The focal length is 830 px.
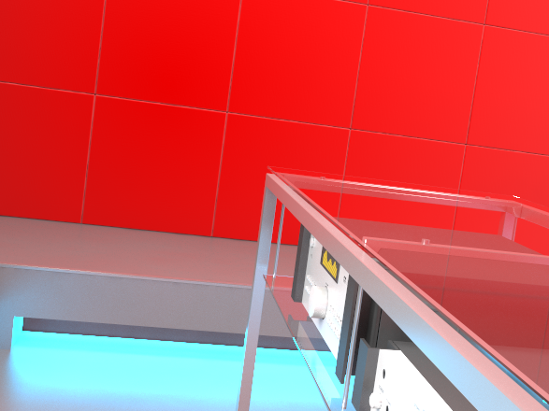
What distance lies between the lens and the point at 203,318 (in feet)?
8.40

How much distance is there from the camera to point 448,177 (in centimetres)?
342

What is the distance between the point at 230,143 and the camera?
3.30 meters

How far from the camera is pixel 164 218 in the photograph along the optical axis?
3304mm

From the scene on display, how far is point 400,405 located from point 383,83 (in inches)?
104

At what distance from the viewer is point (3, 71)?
10.4 feet

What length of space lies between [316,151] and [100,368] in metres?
1.32

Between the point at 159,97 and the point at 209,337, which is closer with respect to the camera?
the point at 209,337

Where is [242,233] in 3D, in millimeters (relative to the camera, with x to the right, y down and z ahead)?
(-126, 110, 3351)

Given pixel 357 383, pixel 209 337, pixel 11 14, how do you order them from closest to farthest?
pixel 357 383 → pixel 209 337 → pixel 11 14

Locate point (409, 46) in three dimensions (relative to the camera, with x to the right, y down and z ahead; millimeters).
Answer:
(546, -648, 3326)

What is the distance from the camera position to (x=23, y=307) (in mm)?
2489

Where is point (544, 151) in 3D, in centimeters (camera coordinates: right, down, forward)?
(115, -23, 346)

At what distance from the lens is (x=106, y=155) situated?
3244 mm

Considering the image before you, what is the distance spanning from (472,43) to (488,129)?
1.19 feet

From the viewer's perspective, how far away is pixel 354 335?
97cm

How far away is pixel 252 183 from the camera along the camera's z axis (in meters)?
3.33

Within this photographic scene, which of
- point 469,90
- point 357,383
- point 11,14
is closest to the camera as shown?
point 357,383

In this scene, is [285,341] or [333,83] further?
[333,83]

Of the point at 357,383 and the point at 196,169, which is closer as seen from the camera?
the point at 357,383

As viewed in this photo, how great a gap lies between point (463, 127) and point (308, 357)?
95.4 inches

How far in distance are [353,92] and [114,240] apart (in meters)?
1.10

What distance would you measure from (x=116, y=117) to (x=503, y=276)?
261cm
